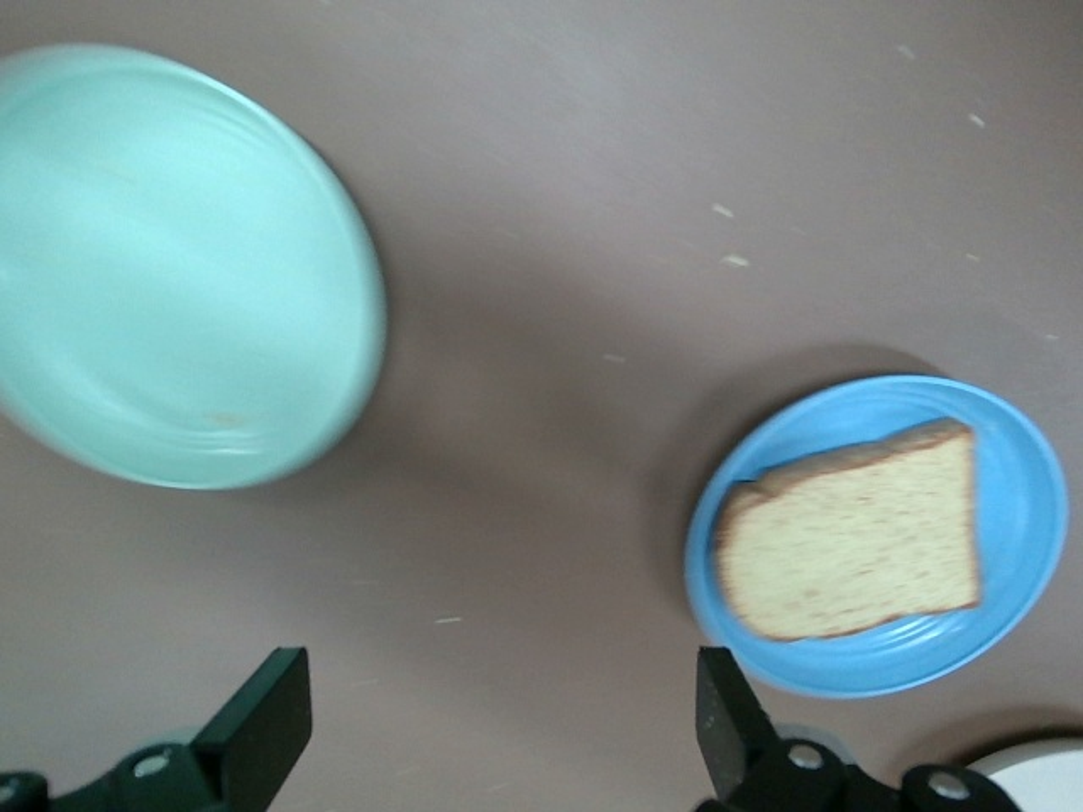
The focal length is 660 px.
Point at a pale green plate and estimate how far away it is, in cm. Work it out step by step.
Location: (159, 254)
Endpoints: (192, 70), (192, 488)
Apparent span = 488 - 70 = 418 px
Actual span: about 19.0 cm
Distance from the camera = focal length * actual span / apparent span = 660 * 19.0 / 418 = 30.0 cm
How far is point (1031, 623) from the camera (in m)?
0.375
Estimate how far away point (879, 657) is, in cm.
35.2
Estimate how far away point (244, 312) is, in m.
0.305
